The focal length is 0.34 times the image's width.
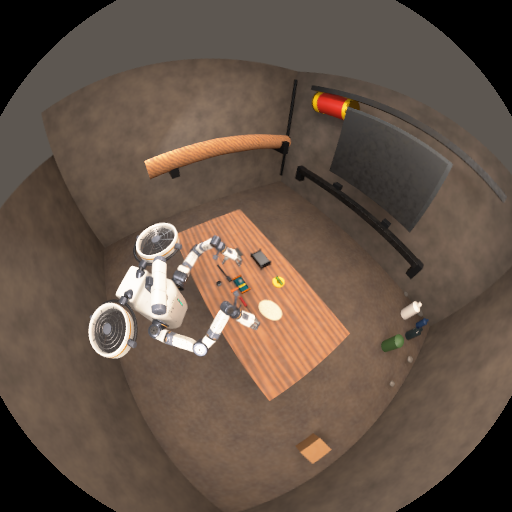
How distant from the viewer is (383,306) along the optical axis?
2.157 metres

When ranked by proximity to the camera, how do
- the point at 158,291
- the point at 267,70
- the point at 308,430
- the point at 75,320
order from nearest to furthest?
the point at 158,291
the point at 75,320
the point at 308,430
the point at 267,70

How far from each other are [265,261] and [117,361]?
2158 mm

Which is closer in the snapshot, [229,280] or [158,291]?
[158,291]

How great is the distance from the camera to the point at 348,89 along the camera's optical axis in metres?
1.553

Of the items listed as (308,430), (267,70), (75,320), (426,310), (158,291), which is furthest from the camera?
(426,310)

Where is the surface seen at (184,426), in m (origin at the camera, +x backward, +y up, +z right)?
(-1.128, -1.825, -0.765)

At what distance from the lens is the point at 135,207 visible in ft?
7.994

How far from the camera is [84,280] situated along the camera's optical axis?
1468mm

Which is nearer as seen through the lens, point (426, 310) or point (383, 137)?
point (383, 137)

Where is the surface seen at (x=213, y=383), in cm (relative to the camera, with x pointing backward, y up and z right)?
(-150.4, -137.0, -45.7)

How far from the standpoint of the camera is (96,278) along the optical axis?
71.55 inches

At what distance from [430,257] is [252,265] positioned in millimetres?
2660

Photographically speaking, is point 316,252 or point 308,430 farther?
point 316,252

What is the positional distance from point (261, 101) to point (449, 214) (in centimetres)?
342.7

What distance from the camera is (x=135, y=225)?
8.724ft

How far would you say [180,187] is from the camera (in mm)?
2742

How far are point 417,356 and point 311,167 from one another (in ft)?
12.931

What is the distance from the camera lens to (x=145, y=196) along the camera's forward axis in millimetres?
2431

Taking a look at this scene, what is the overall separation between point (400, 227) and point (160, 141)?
386.4 cm

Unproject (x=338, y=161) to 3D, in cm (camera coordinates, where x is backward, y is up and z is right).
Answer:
(-181.1, 118.3, 103.3)

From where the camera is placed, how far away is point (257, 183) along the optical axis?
3.723 m

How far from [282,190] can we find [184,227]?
7.538ft
